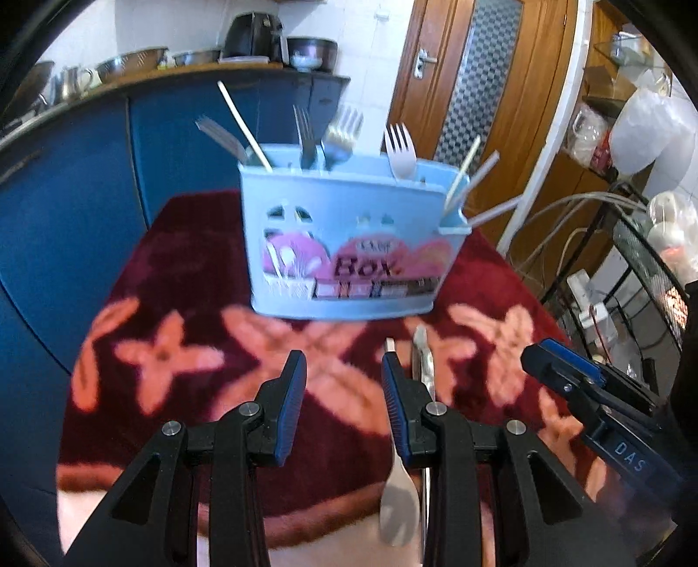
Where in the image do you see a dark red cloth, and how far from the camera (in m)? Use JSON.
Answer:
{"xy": [175, 278], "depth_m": 0.251}

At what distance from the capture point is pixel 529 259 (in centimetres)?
109.3

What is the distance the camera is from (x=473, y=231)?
1.482ft

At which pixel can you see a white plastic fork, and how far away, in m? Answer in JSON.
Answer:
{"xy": [399, 148], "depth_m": 0.211}

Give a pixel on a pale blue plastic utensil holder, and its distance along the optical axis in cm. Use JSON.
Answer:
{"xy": [345, 235], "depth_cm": 18.8}

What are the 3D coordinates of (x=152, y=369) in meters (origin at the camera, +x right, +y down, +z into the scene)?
(-0.159, 0.064, 0.169)

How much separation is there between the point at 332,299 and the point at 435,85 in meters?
1.436

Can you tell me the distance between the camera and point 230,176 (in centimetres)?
74.1

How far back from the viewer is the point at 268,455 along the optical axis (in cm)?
6.3

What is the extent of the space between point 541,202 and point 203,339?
1.485 metres

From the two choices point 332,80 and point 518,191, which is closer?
point 332,80

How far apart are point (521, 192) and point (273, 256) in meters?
1.576

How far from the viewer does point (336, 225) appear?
18.3cm

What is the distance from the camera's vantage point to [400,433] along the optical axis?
7.4 centimetres

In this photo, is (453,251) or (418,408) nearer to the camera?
(418,408)

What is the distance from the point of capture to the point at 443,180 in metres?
0.232

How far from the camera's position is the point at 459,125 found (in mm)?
1157

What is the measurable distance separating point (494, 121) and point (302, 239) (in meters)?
1.474

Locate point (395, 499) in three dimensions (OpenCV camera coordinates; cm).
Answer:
(3.2, 13.7, 13.5)

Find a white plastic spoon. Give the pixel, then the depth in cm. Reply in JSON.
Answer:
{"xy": [399, 502], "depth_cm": 13.4}
